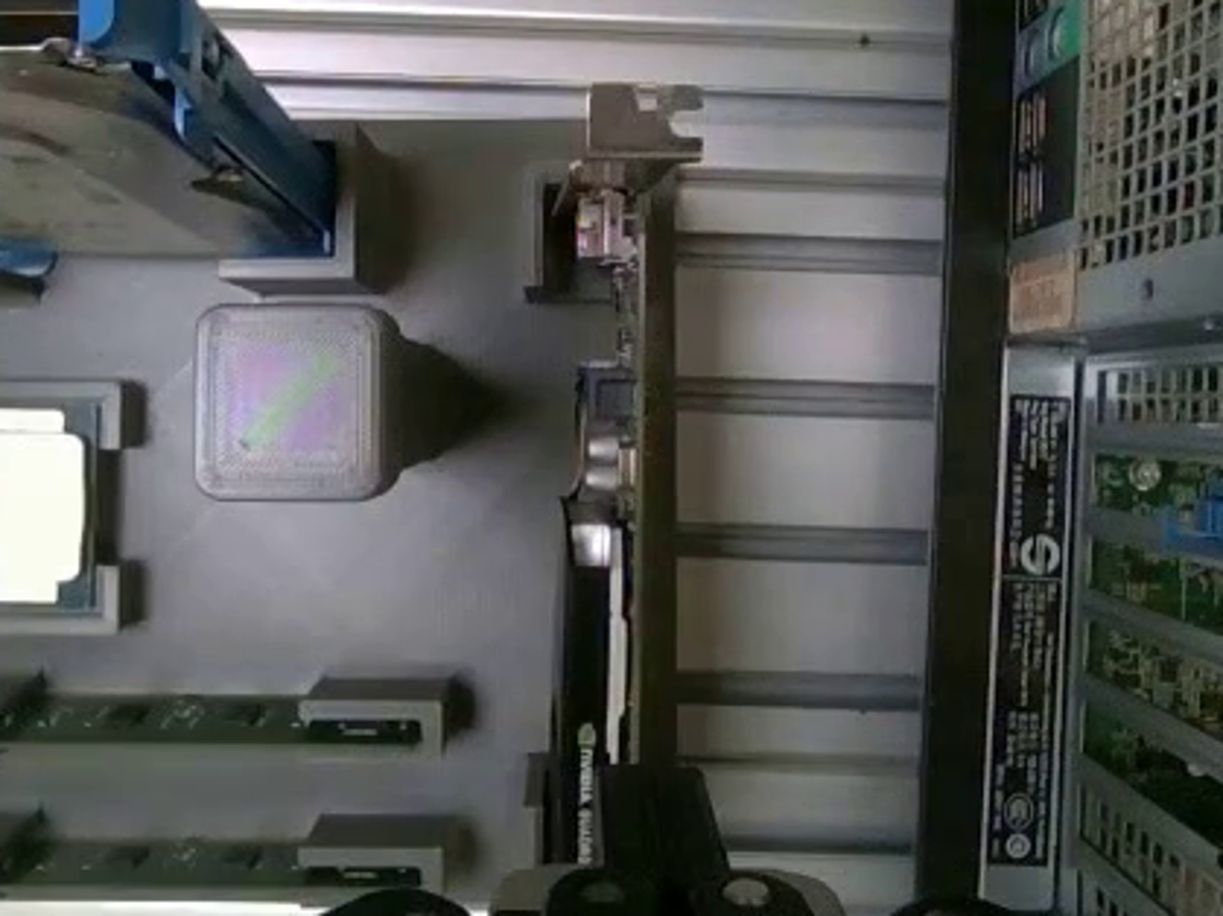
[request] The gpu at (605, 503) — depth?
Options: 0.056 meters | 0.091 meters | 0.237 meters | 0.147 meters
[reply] 0.237 meters
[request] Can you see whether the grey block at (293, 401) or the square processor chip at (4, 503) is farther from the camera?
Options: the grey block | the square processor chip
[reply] the square processor chip
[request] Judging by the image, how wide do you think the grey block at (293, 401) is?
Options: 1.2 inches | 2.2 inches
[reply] 1.2 inches
